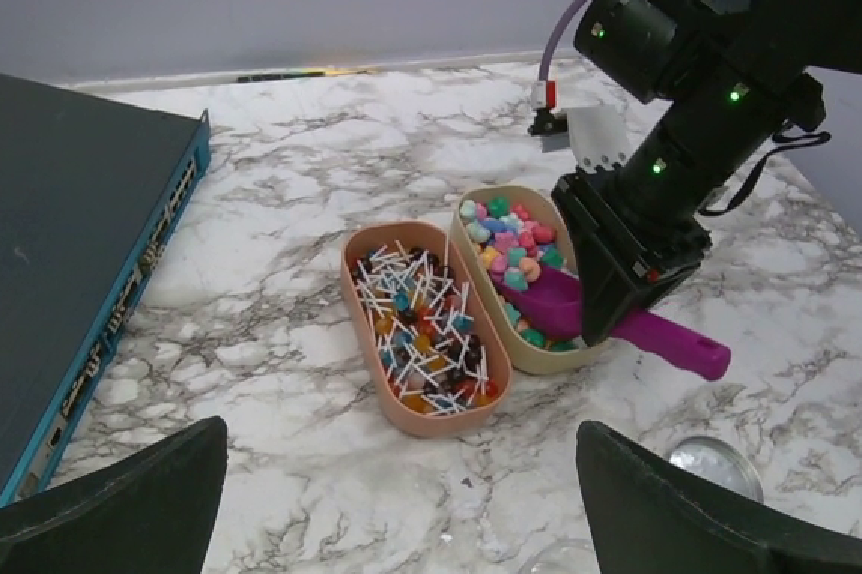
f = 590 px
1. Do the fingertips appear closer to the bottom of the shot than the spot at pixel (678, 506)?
no
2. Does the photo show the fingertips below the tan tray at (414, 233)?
yes
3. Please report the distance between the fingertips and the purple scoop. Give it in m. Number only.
0.372
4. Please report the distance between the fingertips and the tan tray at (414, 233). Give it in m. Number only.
0.398
